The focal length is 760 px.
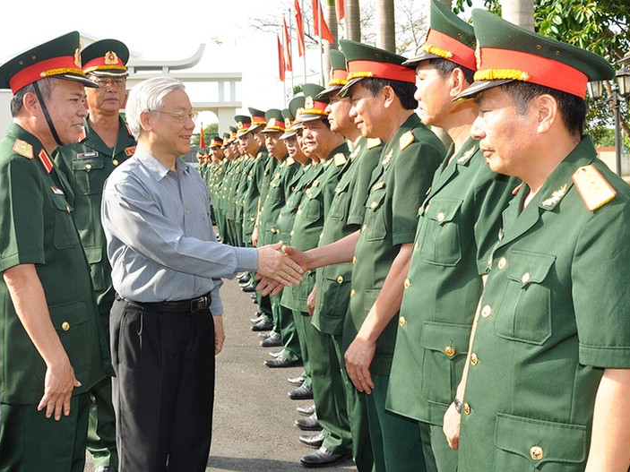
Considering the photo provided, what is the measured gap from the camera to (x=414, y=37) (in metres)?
20.5

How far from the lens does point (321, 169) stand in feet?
19.4

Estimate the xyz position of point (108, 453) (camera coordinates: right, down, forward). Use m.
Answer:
(-1.27, 1.34, 4.69)

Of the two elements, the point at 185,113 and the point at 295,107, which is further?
the point at 295,107

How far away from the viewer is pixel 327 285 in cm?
434

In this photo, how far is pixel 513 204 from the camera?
235cm

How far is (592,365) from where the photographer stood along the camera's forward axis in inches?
75.0

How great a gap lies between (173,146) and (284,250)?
84cm

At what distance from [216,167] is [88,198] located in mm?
14619

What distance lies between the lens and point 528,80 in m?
2.16

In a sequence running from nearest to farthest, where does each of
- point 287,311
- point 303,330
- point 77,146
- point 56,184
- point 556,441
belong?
point 556,441 < point 56,184 < point 77,146 < point 303,330 < point 287,311

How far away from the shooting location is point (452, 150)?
122 inches

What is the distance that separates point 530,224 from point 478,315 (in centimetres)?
34

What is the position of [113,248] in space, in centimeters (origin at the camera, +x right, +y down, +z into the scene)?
(-91, 6, 343)

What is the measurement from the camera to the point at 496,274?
2.24 m

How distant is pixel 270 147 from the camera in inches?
359

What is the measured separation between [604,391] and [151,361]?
2026 mm

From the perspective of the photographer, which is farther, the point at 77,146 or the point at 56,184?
the point at 77,146

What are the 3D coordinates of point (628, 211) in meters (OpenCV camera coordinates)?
(0.78, -0.06, 1.91)

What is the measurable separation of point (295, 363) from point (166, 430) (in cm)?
408

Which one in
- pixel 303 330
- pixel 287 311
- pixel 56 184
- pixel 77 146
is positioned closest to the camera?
pixel 56 184

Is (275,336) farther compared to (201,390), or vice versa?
(275,336)

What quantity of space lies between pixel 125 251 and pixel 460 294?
4.94 ft
